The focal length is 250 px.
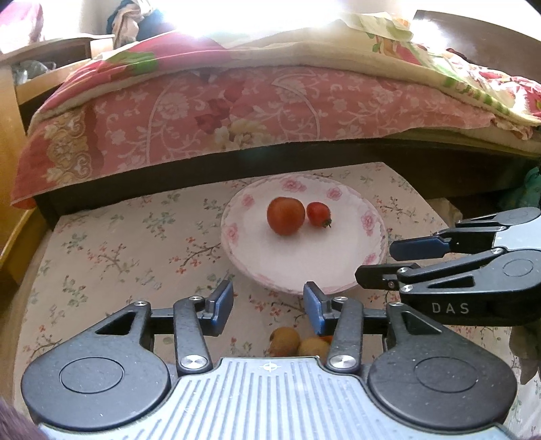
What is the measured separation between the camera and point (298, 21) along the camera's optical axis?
0.27 metres

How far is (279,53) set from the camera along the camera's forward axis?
24.7 centimetres

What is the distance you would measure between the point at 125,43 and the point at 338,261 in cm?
223.4

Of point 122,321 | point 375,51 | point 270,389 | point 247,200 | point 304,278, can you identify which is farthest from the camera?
point 375,51

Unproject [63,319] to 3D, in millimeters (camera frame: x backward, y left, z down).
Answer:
(-165, 192, 85)

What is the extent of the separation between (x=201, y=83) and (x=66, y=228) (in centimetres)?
24.6

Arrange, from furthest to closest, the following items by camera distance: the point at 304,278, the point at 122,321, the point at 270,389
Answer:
1. the point at 304,278
2. the point at 122,321
3. the point at 270,389

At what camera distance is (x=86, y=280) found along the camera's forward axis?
0.20 meters

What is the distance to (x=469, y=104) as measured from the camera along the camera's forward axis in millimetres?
345

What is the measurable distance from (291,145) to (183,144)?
13.3 centimetres

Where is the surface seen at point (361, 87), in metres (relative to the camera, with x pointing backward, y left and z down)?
(-0.291, -0.124, -0.190)

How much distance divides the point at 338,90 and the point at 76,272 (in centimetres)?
37.6

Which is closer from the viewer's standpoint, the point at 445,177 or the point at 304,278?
the point at 304,278

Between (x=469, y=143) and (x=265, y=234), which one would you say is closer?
(x=265, y=234)

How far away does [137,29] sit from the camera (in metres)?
1.39

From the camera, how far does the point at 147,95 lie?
0.24 m

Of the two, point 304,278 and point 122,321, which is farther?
point 304,278

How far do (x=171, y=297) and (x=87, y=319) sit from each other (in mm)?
87

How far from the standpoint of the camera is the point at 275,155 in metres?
0.31

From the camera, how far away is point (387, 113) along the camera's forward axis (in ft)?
1.01

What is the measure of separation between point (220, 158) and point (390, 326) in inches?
10.52

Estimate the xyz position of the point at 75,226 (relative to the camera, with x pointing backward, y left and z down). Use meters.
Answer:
(-0.249, 0.244, -0.001)

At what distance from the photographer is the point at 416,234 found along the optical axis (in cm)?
25.9
